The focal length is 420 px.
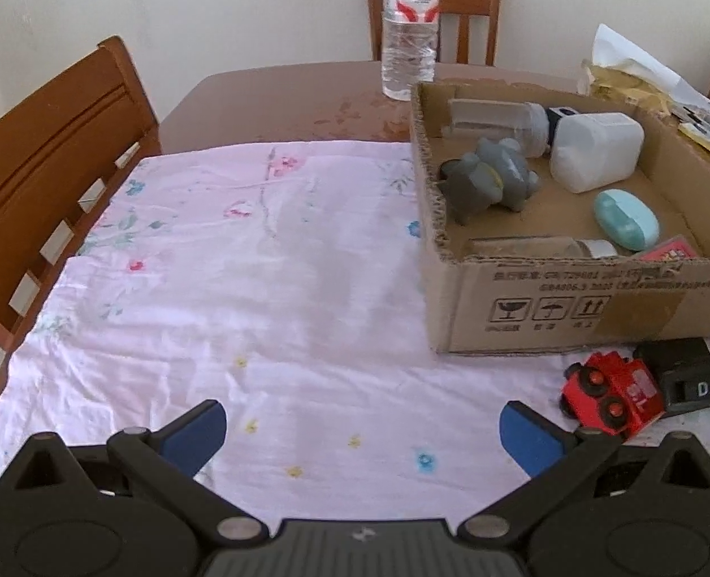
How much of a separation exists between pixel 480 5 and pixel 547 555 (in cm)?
129.1

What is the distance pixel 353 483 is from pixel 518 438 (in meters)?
0.10

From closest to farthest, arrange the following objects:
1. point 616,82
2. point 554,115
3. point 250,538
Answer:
point 250,538, point 554,115, point 616,82

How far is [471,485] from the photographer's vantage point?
18.7 centimetres

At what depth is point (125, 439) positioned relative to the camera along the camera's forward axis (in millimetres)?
84

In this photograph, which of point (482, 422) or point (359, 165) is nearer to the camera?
point (482, 422)

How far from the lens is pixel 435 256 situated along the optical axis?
0.650 feet

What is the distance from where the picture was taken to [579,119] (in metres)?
0.29

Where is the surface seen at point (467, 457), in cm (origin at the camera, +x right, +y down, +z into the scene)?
(5.7, 8.6, 19.7)

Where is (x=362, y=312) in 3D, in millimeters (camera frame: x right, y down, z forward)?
(5, 15, 260)

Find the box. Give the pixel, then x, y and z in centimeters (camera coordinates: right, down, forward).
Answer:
(565, 297), at (10.7, 0.4, 19.6)

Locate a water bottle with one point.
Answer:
(409, 20)

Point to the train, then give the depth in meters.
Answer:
(611,394), 0.185 meters

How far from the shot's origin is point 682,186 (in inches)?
11.34

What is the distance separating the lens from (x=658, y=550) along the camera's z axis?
4.2 cm

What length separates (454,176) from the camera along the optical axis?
0.27m

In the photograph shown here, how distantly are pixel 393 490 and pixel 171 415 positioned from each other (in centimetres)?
12.7

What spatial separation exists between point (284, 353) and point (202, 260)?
10.9 centimetres

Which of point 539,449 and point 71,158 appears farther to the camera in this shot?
point 71,158

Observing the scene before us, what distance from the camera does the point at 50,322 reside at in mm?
263
